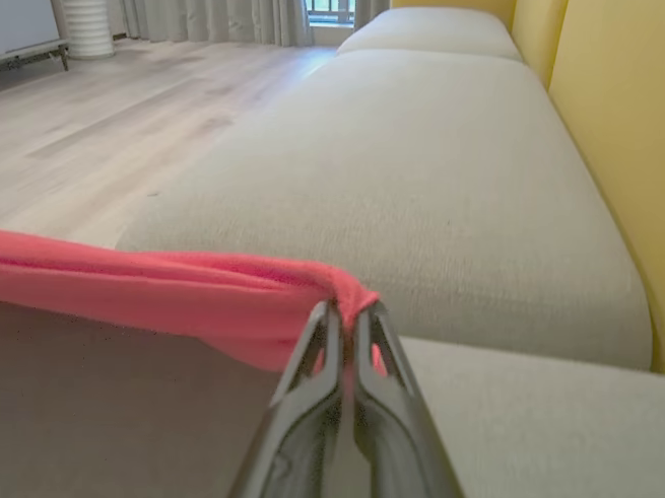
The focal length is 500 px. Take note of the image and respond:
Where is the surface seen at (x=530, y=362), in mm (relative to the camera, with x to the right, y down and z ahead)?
(134, 77, 332)

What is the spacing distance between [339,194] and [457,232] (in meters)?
0.135

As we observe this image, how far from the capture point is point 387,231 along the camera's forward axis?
486 mm

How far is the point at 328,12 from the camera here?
3.563 metres

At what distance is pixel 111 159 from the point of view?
1635mm

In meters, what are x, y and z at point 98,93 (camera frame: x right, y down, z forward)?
(-1.090, -0.725, 2.379)

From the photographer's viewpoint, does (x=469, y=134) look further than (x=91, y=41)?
No

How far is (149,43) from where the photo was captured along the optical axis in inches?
142.65

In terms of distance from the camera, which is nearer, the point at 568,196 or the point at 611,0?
the point at 568,196

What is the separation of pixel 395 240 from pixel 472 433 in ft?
0.804

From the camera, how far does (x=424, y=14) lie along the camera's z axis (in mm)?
1973

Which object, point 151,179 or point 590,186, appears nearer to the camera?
point 590,186

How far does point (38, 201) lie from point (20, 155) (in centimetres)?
42.5

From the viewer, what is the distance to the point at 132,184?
4.839 feet

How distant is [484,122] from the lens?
76.7 cm

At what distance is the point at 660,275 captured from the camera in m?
0.472

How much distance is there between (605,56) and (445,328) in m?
0.622

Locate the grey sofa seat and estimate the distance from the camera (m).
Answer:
(424, 154), 0.639 m
